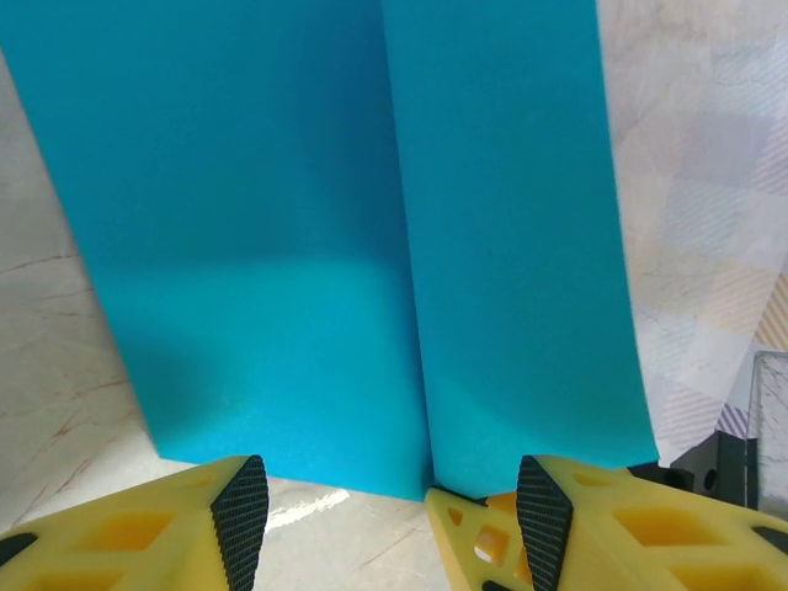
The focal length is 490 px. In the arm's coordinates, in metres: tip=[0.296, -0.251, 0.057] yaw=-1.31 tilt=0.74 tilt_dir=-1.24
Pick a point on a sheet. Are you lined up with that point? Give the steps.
Sheet: at (308, 222)
Spot straight below the gripper: (285, 397)
Error right in the picture ≈ 0.009 m
Error up in the picture ≈ 0.043 m
Picture right, in the arm's axes = (cos(yaw), sin(yaw)) = (cos(-1.31), sin(-1.31)) = (0.258, -0.966)
Picture up, in the arm's axes = (-sin(yaw), cos(yaw)) = (0.966, 0.258)
Move = error right * picture right + error up * picture up = 0.009 * (0.258, -0.966) + 0.043 * (0.966, 0.258) = (0.044, 0.002) m
Target = tip + move = (0.296, -0.251) + (0.044, 0.002) = (0.340, -0.249) m
Distance to move = sqrt(0.044^2 + 0.002^2) = 0.044 m
Lined up (within 0.02 m)? 0.044 >= 0.02, so no
